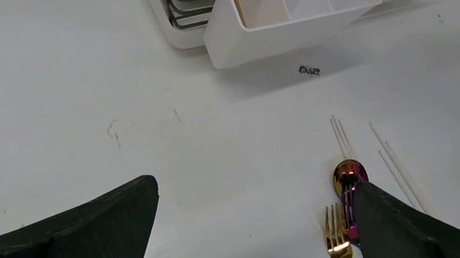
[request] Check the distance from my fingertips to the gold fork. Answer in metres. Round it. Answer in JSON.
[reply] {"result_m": 0.25}
